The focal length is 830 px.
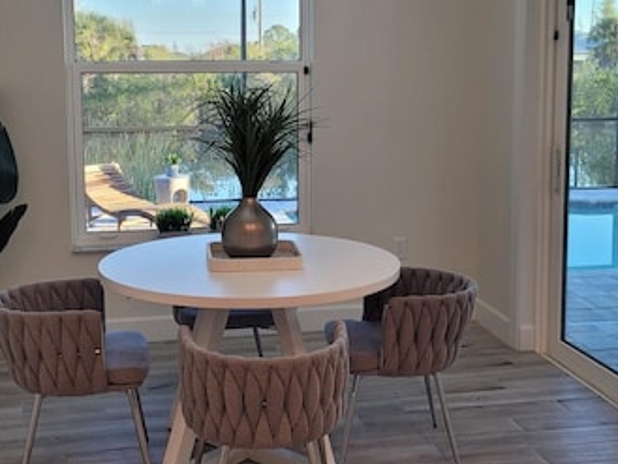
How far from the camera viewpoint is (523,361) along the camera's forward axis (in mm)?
4127

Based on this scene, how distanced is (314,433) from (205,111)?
96.8 inches

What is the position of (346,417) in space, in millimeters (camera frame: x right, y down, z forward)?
(142, 699, 3192)

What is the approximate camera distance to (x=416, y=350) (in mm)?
2817

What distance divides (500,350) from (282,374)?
7.63 ft

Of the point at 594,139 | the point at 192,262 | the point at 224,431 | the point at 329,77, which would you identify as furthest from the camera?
the point at 329,77

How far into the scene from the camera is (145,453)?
9.39 feet

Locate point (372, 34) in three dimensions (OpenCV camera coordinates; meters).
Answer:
(0.35, -1.07, 4.45)

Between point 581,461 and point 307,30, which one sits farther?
point 307,30

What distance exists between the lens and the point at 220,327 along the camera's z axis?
9.31ft

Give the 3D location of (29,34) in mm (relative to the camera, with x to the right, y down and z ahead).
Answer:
(-1403, -990, 4117)

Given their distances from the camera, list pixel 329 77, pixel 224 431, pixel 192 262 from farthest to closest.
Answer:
1. pixel 329 77
2. pixel 192 262
3. pixel 224 431

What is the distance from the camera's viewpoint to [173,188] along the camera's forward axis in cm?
447

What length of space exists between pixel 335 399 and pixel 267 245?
728 mm

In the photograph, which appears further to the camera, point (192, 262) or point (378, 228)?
point (378, 228)

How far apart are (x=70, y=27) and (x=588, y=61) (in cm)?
256

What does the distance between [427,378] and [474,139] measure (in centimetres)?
189

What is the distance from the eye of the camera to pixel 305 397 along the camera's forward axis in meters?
2.27

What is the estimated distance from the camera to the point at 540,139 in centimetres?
408

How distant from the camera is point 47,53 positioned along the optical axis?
13.6ft

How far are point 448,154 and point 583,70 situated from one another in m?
1.00

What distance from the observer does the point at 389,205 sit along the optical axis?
464 centimetres

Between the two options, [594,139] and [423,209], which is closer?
[594,139]
